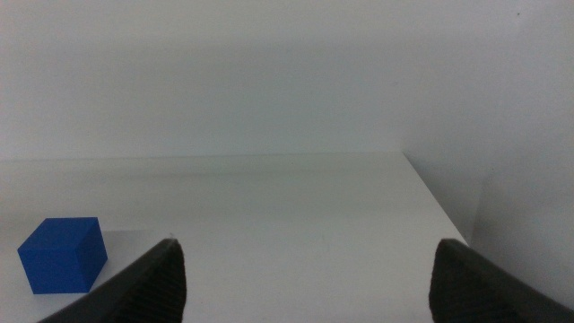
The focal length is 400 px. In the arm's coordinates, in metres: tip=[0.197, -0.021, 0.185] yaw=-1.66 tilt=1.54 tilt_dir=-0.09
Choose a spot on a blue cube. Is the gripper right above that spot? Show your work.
Blue cube: pixel (63, 254)
Where the gripper would land: below the image
Error right in the image ≈ -0.202 m
Error up in the image ≈ 0.196 m
Image right, in the arm's axes = (cos(yaw), sin(yaw)) = (cos(-1.66), sin(-1.66)) = (-0.089, -0.996)
Image up, in the arm's axes = (-sin(yaw), cos(yaw)) = (0.996, -0.089)
Move = error right × image right + error up × image up = -0.202 × (-0.089, -0.996) + 0.196 × (0.996, -0.089) = (0.213, 0.184) m
New position = tip + move = (0.197, -0.021) + (0.213, 0.184) = (0.410, 0.163) m
Length of the move = √(0.213² + 0.184²) = 0.281 m
Lined up (within 0.02 m)? 0.281 ≥ 0.02, so no
